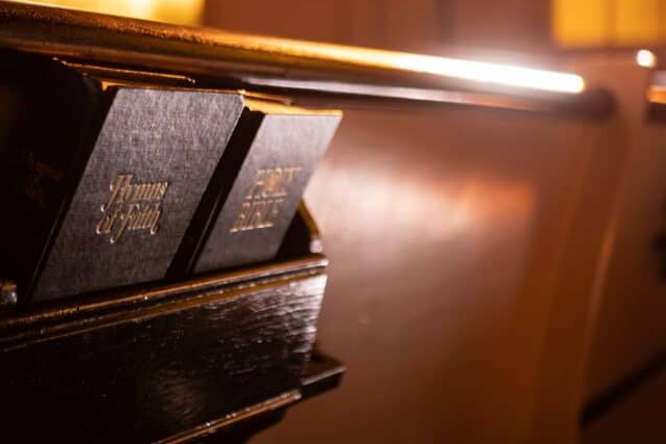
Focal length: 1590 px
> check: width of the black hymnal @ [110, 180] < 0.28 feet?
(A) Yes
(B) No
(B) No
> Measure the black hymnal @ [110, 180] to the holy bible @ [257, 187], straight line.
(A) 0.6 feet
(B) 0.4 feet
(A) 0.6 feet
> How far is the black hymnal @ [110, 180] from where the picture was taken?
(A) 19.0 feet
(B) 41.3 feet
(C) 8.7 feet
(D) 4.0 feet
(D) 4.0 feet
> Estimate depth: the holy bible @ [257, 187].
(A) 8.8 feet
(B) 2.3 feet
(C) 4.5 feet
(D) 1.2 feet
(C) 4.5 feet
